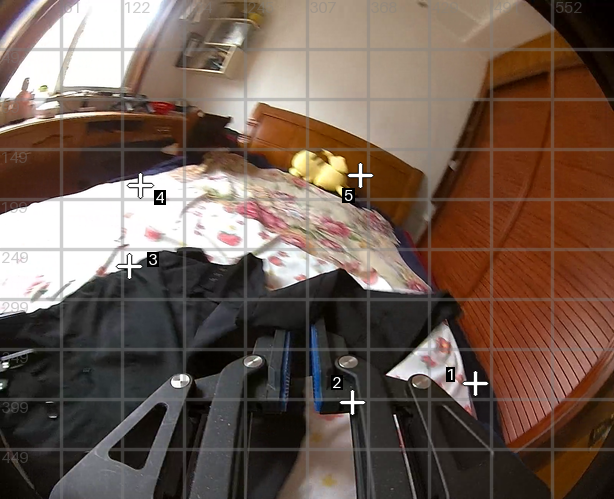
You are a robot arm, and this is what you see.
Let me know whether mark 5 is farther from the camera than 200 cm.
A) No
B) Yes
A
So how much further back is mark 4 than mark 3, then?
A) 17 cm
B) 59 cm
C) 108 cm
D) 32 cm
D
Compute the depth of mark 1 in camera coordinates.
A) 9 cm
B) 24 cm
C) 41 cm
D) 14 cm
C
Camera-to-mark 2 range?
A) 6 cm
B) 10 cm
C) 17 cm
A
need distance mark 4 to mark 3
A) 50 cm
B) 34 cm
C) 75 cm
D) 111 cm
A
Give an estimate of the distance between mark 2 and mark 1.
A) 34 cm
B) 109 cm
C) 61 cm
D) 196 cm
C
